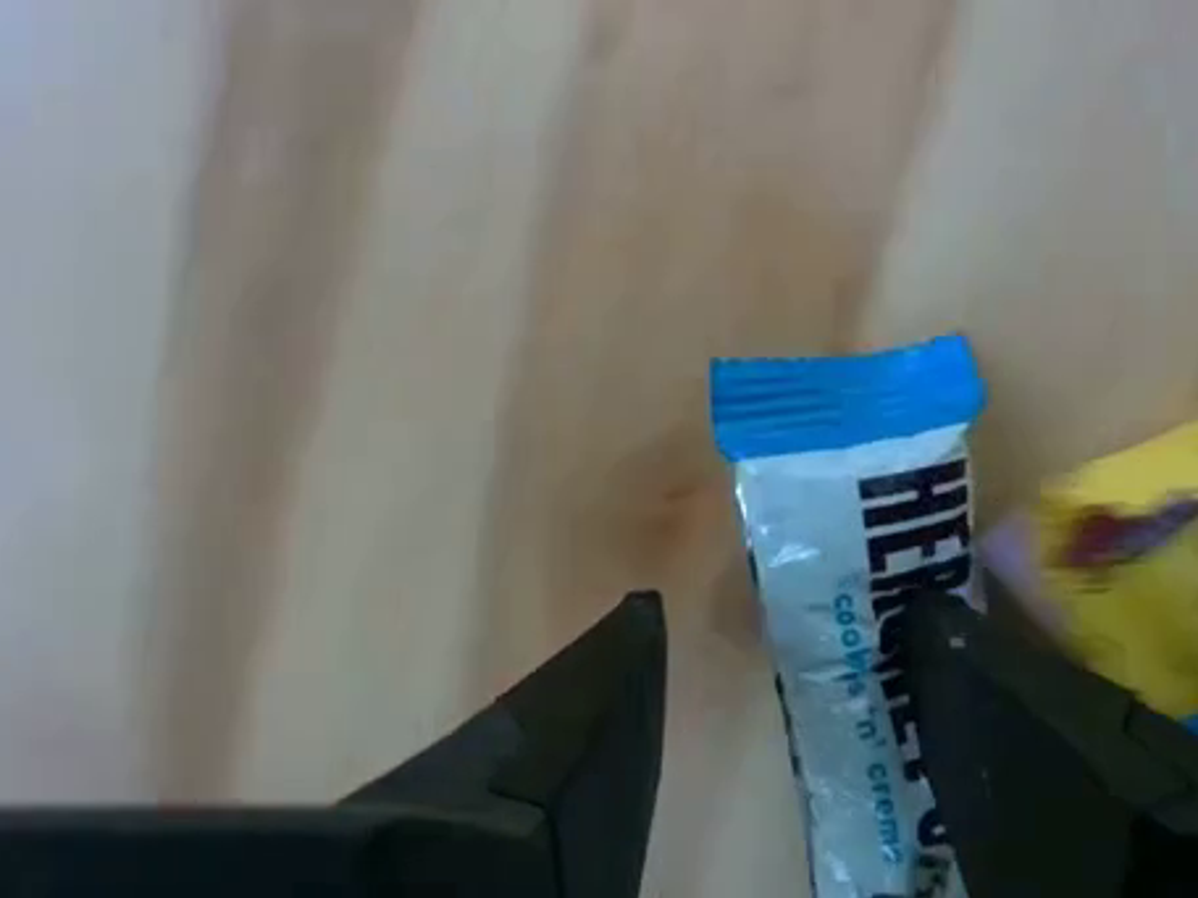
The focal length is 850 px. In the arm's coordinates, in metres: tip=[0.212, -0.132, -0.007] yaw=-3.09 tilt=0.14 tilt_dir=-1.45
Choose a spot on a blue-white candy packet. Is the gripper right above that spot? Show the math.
Blue-white candy packet: at (842, 429)
Going straight down, the gripper lands at: (790, 628)
Gap right in the image ≈ 0.004 m
Gap up in the image ≈ 0.027 m
Image right, in the arm's axes = (cos(yaw), sin(yaw)) = (cos(-3.09), sin(-3.09)) = (-0.999, -0.052)
Image up, in the arm's axes = (-sin(yaw), cos(yaw)) = (0.052, -0.999)
Move = gap right * image right + gap up * image up = 0.004 * (-0.999, -0.052) + 0.027 * (0.052, -0.999) = (-0.003, -0.027) m
New position = tip + move = (0.212, -0.132) + (-0.003, -0.027) = (0.209, -0.159) m
Length of the move = sqrt((-0.003)^2 + (-0.027)^2) = 0.027 m
Lined up (within 0.02 m)? 0.027 >= 0.02, so no
